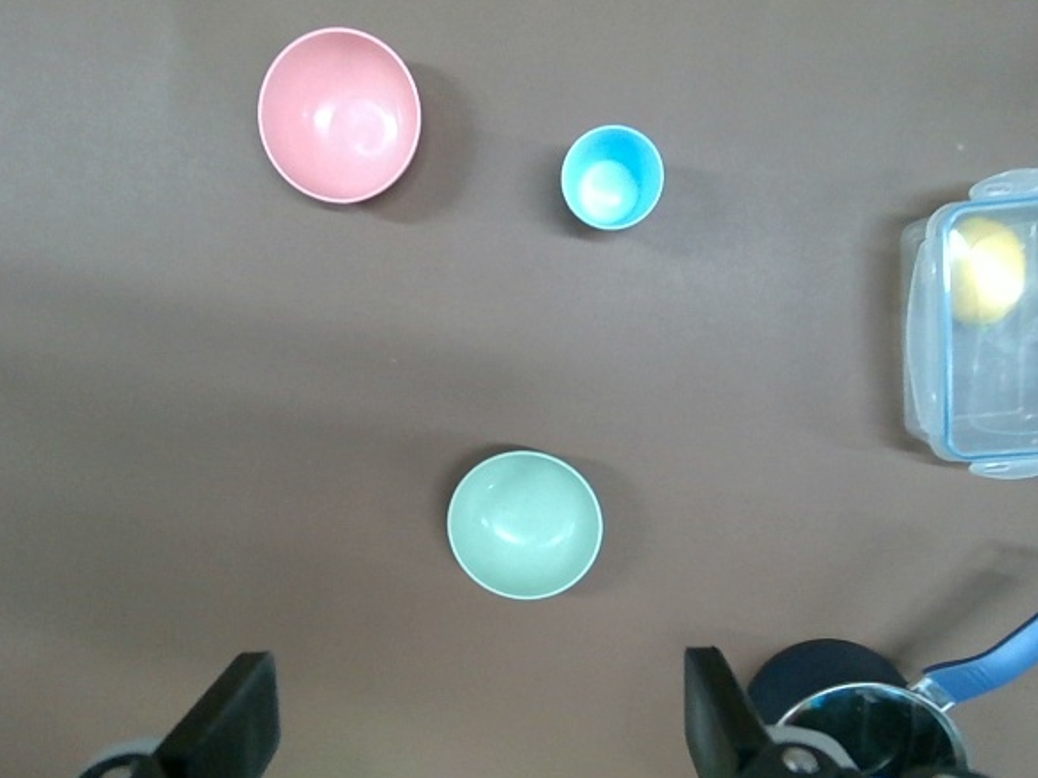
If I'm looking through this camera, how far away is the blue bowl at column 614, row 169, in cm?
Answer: 59.2 centimeters
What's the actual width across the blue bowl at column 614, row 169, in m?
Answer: 0.081 meters
